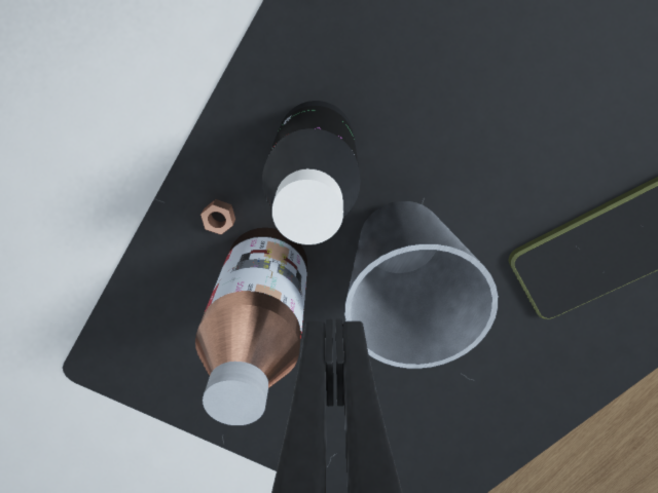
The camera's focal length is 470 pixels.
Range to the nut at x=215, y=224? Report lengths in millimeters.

322 millimeters

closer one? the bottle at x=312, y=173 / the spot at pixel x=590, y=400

the bottle at x=312, y=173

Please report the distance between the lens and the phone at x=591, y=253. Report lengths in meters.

0.327 meters

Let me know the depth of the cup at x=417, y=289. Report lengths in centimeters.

32.4 centimeters

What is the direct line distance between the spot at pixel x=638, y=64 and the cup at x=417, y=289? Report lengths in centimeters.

18.9 centimeters

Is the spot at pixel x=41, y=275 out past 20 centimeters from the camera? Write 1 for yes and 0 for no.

1

